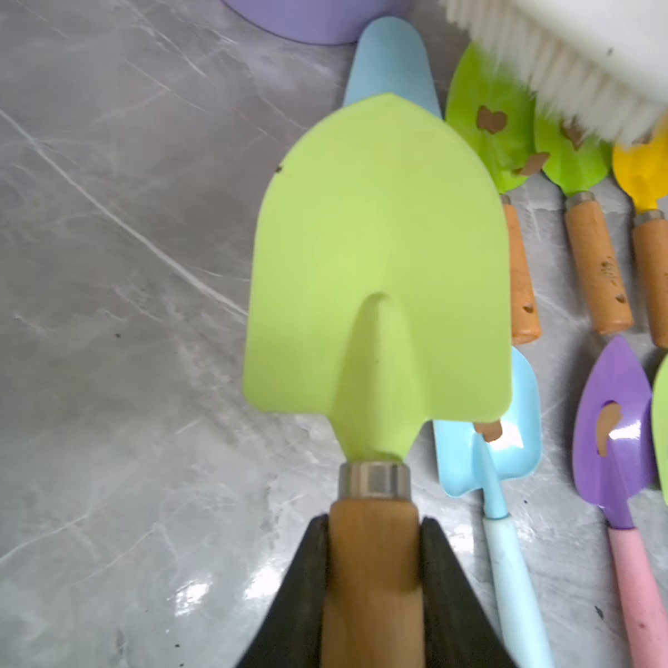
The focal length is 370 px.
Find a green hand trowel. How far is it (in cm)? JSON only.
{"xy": [379, 318], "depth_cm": 10.2}
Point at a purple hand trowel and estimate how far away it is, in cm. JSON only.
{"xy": [613, 435], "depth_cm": 24.9}
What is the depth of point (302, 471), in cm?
21.1
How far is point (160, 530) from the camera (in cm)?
19.5
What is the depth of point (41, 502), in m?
0.186
